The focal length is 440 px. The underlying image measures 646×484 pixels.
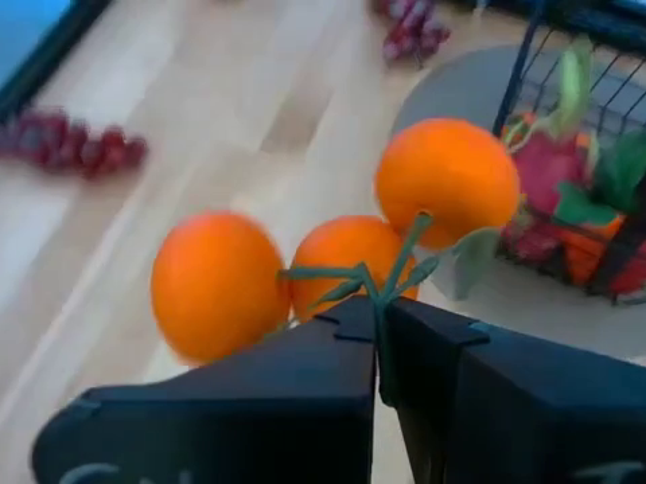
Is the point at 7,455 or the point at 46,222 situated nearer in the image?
the point at 7,455

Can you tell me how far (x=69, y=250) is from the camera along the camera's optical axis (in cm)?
40.2

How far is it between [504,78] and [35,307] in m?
0.545

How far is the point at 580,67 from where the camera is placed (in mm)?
316

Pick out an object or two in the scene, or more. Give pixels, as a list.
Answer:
- green stem (381, 299)

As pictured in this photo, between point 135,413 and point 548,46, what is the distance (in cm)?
63.6

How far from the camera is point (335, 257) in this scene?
0.435 feet

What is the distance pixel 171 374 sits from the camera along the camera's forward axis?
1.188 feet

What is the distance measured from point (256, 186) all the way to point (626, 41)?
0.492 meters

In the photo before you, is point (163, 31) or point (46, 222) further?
point (163, 31)

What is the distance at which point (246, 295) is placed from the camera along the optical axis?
0.126m

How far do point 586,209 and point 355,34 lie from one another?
37.4 centimetres

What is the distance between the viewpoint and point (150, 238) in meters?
0.411

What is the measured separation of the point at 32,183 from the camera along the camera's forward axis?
0.428 m

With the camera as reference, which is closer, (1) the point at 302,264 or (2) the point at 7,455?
(1) the point at 302,264

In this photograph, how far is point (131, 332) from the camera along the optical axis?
375 mm

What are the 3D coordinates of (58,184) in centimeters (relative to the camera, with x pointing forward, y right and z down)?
(42.9, -25.4, -5.5)

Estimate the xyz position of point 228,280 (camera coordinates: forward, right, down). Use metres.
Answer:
(0.124, -0.027, 0.011)
